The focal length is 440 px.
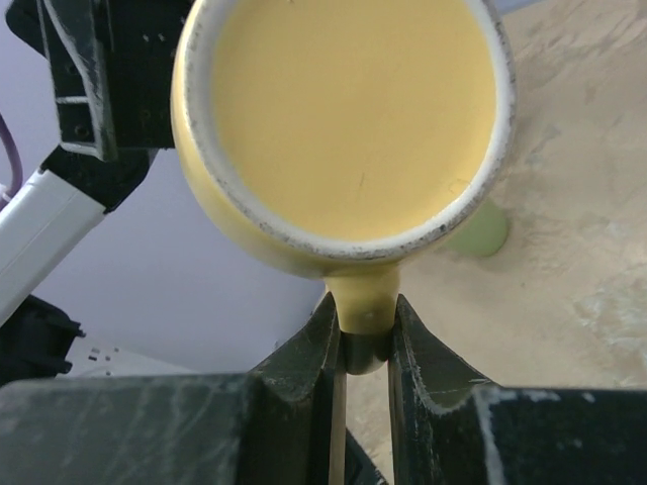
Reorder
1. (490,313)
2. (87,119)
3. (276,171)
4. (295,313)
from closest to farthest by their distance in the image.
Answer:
(276,171) → (87,119) → (490,313) → (295,313)

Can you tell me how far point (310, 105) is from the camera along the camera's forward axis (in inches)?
3.15

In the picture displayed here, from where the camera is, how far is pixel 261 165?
0.080 meters

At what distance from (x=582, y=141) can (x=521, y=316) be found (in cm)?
21.0

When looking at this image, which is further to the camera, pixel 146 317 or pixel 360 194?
pixel 146 317

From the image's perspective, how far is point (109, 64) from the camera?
9.71 inches

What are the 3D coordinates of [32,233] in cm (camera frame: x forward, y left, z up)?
(37.9, 23.3, 0.7)

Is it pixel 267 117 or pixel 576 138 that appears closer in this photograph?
pixel 267 117

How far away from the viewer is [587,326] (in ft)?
1.195

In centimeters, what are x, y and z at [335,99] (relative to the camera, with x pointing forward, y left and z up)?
(8.0, -0.2, 2.6)

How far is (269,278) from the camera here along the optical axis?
2.801ft

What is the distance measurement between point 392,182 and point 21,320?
48.5 cm

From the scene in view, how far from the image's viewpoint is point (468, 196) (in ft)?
0.261

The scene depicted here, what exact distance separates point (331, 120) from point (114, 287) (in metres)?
0.773

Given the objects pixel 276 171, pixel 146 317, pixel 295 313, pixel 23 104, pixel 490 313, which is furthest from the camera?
pixel 295 313

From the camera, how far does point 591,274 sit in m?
0.382

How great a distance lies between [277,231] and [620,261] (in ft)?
1.300

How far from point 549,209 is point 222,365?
25.71 inches

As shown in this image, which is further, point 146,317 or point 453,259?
point 146,317

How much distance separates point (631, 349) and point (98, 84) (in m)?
0.398

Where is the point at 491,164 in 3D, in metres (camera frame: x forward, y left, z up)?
(0.079, -0.032, 0.015)

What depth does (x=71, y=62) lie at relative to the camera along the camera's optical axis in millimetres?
236

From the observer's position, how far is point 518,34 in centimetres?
66.1
